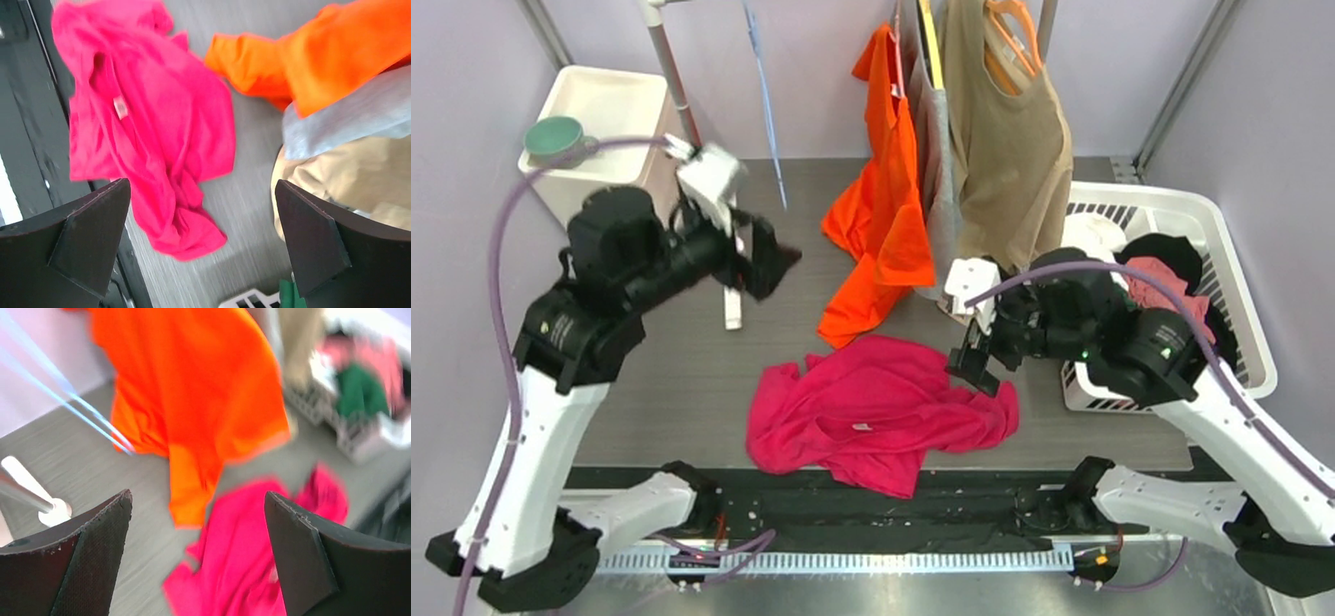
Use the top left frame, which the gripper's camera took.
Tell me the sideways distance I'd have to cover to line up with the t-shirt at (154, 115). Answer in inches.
Best guess: 3.1 inches to the left.
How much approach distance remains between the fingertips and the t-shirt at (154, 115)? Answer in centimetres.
I'd say 22.0 centimetres.
